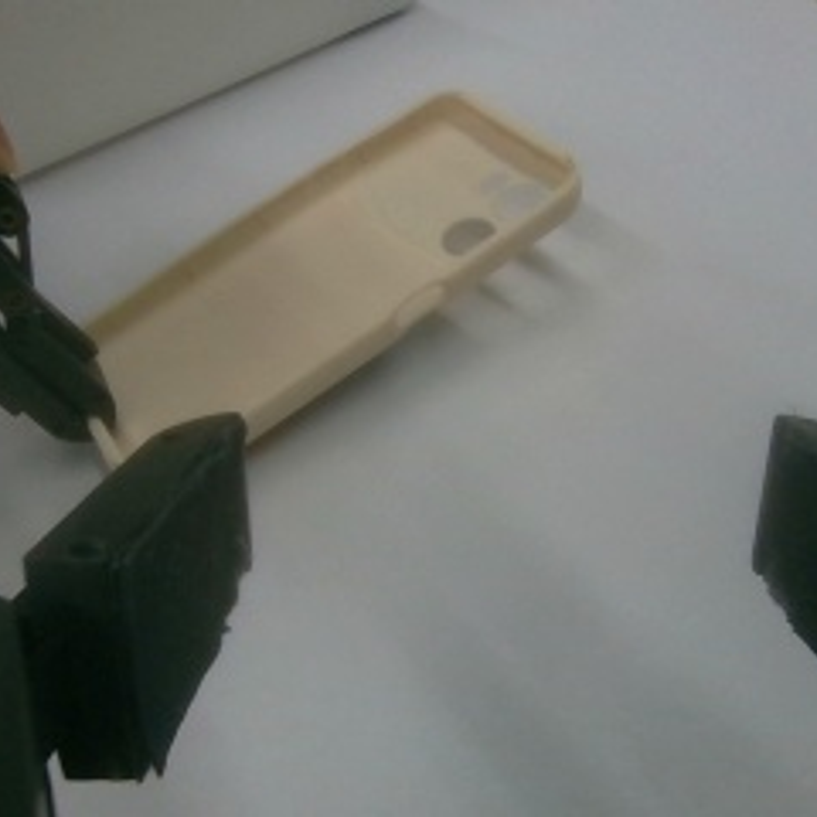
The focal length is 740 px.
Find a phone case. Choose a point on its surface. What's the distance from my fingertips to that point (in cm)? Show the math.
Where the fingertips would meet: pixel (496, 451), depth ≈ 11.2 cm
Phone case: pixel (304, 287), depth ≈ 24.7 cm
Ahead = object depth - fingertip depth = 24.7 - 11.2 = 13.5 cm
Right of the fingertips ≈ -5.3 cm
Down from the fingertips ≈ -4.7 cm
Straight-line distance = √(ahead² + right² + down²) = √(13.5² + (-5.3)² + (-4.7)²) = 15.2 cm
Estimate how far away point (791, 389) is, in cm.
21.8
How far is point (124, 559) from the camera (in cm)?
6.5
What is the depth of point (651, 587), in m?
0.185
